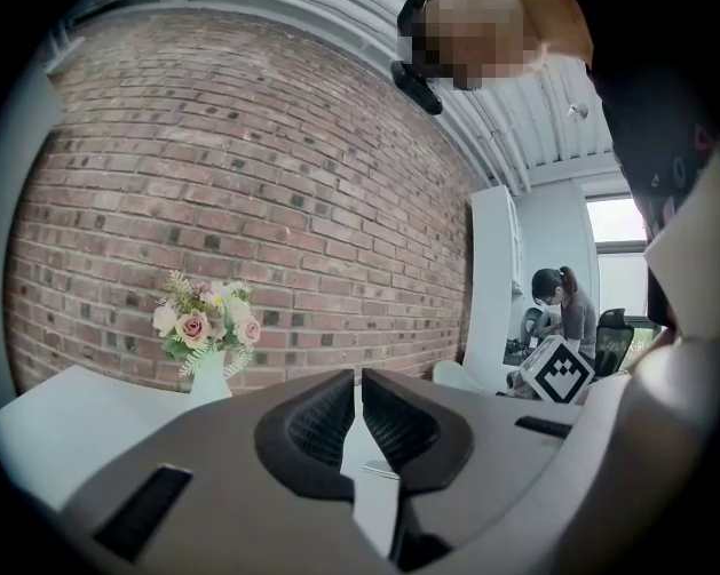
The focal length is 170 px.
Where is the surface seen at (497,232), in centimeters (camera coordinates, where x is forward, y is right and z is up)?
(96.9, 93.1, 36.9)

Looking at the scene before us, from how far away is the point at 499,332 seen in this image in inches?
34.97

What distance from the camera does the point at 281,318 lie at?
1.552 ft

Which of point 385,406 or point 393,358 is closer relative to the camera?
point 385,406

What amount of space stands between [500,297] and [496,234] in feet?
1.40

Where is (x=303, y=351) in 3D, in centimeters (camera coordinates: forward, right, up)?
(51.1, -17.5, -20.2)

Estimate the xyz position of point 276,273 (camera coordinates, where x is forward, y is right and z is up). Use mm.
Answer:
(464, -238, 39)

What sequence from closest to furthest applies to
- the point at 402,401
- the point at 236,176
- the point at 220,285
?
the point at 402,401, the point at 220,285, the point at 236,176

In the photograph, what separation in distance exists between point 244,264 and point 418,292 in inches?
28.87

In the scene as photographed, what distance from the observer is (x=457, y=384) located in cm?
82.2

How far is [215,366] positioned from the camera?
0.738 ft

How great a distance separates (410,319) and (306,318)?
0.49m

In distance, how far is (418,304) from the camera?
829 mm

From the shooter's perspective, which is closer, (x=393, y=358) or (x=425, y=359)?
(x=393, y=358)

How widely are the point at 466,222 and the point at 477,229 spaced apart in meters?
0.14

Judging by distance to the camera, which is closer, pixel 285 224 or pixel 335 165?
pixel 285 224

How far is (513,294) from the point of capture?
1.36 metres

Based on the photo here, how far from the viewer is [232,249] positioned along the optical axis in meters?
0.40

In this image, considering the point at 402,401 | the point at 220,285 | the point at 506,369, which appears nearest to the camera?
the point at 402,401

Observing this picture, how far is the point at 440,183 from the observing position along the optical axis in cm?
98.4

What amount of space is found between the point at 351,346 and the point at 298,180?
23.78 inches

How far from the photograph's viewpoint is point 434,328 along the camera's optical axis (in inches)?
36.31

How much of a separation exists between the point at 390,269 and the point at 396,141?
2.355 ft
